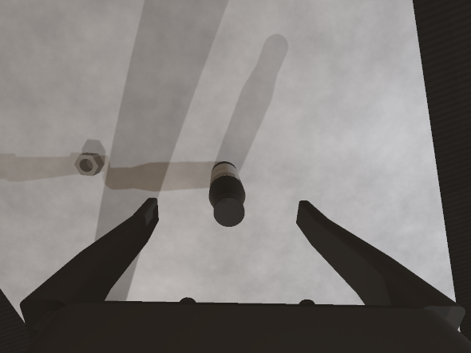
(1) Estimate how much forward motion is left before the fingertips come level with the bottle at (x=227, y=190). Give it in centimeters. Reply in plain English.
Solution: Roughly 6.2 centimeters.
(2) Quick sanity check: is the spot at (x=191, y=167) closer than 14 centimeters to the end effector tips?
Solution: no
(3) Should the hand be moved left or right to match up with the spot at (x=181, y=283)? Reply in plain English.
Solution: left
